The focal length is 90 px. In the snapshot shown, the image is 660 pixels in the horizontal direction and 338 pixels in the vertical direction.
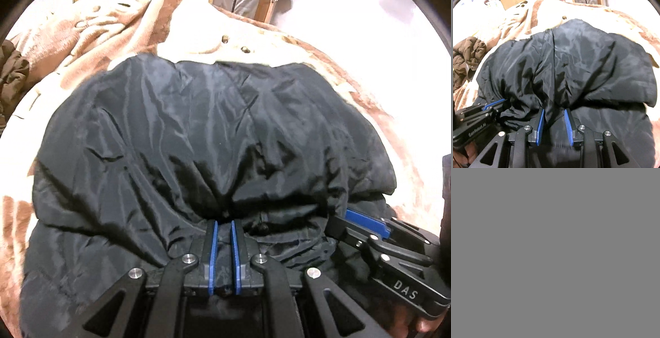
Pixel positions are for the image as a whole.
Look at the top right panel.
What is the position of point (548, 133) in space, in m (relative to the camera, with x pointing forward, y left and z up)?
(0.105, 0.011, -0.068)

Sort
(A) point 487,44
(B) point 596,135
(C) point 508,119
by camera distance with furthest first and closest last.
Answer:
(A) point 487,44 → (C) point 508,119 → (B) point 596,135

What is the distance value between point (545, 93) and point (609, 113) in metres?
0.095

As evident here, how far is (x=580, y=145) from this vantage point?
0.198 feet

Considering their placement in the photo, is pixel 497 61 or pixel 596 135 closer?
pixel 596 135

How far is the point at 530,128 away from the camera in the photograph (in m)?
0.073

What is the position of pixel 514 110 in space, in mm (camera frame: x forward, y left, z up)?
(141, 77, -47)

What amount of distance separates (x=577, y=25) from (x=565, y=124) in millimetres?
182

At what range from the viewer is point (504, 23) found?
42.1 centimetres

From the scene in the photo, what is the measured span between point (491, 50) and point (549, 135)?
0.660 meters

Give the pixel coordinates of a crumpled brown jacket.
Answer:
(466, 54)

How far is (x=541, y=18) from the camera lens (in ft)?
1.419

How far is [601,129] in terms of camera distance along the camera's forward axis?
3.47 inches

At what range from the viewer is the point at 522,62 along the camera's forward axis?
0.142 metres

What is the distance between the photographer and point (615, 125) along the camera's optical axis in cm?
8.5

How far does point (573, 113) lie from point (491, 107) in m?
0.132

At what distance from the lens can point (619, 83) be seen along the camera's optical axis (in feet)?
0.305

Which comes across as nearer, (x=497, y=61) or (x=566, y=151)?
(x=566, y=151)
